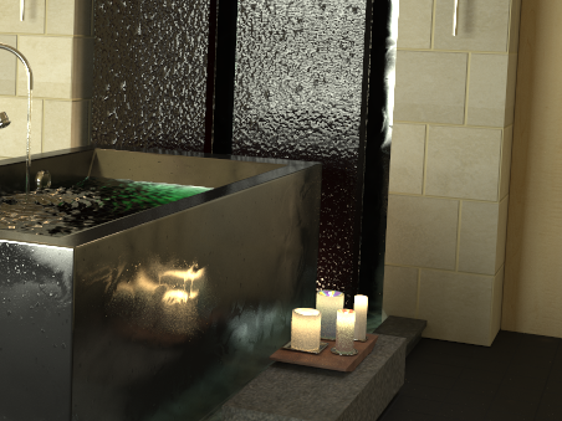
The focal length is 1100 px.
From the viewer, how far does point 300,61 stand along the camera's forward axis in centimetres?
487

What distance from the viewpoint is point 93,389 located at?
9.12ft

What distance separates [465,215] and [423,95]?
0.54m

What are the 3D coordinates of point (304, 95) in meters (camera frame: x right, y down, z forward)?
(0.10, -0.51, 4.88)

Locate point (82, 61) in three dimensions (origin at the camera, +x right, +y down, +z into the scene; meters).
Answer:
(-0.97, -0.73, 5.29)

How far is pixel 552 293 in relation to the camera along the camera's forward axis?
498 centimetres

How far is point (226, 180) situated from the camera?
4524 mm

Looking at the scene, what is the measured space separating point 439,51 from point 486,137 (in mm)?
406

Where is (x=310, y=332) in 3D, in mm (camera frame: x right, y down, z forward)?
(93, 398, 3688)

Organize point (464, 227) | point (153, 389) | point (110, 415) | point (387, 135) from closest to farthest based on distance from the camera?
point (110, 415) < point (153, 389) < point (464, 227) < point (387, 135)

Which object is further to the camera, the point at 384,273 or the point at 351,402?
the point at 384,273

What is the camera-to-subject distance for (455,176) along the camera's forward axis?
15.5 feet

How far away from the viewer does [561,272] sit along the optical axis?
16.3 ft

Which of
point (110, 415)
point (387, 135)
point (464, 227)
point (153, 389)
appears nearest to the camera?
point (110, 415)

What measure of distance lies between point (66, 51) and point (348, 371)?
238 cm

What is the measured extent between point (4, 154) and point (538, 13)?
2611 mm

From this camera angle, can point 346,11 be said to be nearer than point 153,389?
No

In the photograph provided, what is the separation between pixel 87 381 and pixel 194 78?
251 cm

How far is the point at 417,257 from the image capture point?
481 cm

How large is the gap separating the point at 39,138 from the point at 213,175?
120 centimetres

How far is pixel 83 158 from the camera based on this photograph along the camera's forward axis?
4.65m

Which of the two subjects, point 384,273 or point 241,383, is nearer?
point 241,383

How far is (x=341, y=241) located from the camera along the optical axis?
16.2 feet
